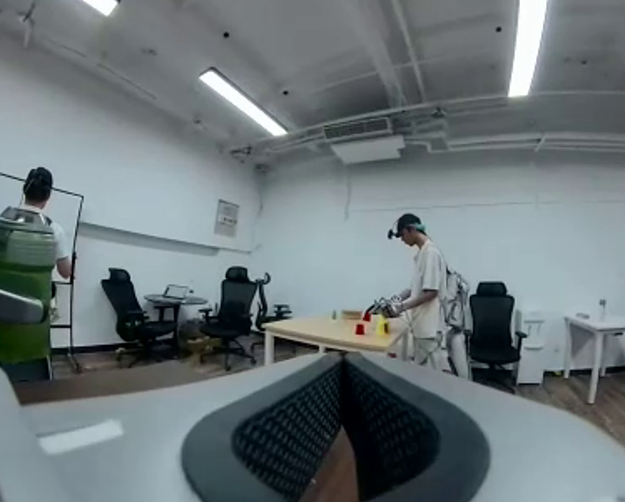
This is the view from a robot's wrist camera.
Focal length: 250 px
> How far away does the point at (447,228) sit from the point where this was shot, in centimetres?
301.3 cm
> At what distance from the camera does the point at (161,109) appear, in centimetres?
300.9 cm
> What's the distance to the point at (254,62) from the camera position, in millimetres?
2501 mm
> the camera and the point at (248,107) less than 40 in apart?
no
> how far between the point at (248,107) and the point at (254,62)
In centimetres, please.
64.6 cm
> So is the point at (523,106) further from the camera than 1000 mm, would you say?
yes
